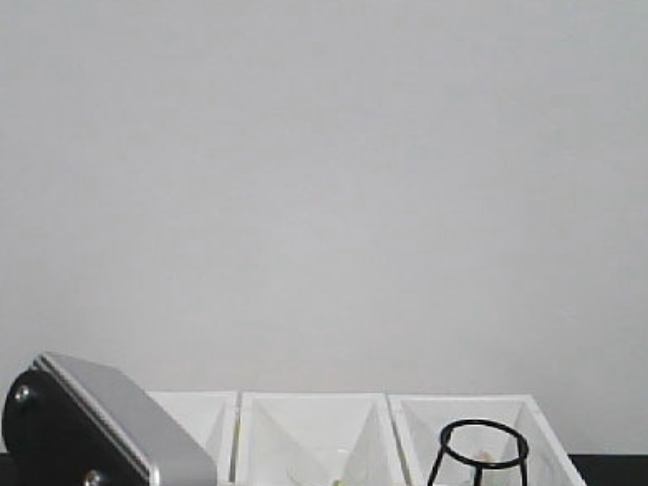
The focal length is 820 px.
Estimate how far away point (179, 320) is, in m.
0.908
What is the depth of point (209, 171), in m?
0.839
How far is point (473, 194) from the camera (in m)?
0.849
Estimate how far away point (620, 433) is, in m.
0.971
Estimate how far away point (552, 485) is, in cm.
78.6
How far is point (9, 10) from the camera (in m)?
0.780
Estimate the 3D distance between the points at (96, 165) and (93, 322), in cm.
17.4
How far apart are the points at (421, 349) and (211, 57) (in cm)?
38.3
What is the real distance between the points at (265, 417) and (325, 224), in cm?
21.5
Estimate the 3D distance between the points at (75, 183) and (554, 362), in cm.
56.3
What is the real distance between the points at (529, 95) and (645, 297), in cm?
26.5
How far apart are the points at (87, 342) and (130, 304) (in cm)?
6.8
